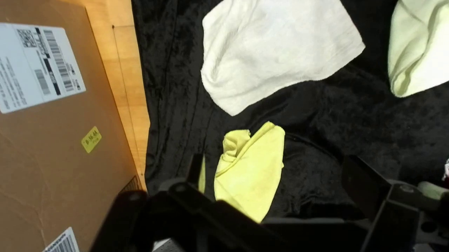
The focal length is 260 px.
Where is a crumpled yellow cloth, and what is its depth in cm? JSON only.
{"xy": [253, 174], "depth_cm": 47.2}
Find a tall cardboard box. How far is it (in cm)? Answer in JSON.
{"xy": [70, 157], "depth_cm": 37.6}
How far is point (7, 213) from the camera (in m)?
0.277
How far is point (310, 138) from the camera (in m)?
0.486
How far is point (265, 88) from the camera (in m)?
0.462
